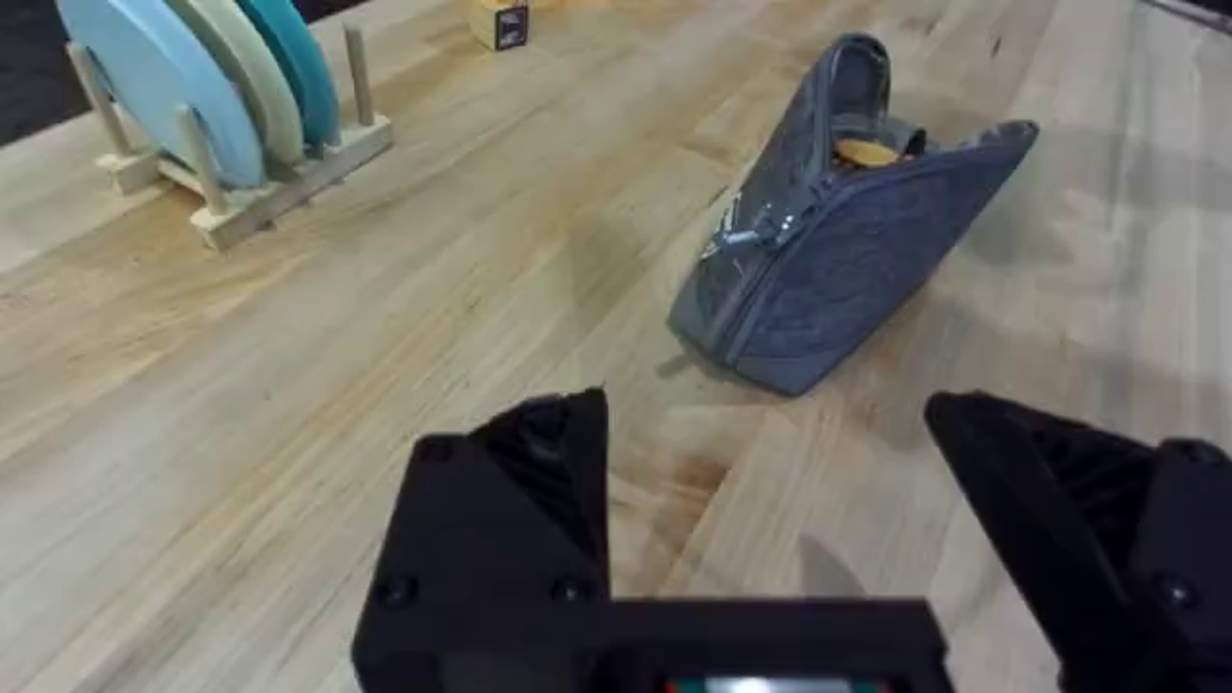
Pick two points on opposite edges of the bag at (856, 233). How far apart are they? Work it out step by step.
Real span ≈ 10.9 cm
Opposite edges: (750, 170), (929, 276)
Span in pixels = sqrt((929 - 750)^2 + (276 - 170)^2) = 208 px
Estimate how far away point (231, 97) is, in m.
0.293
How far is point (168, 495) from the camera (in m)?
0.260
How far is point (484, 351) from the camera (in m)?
0.327
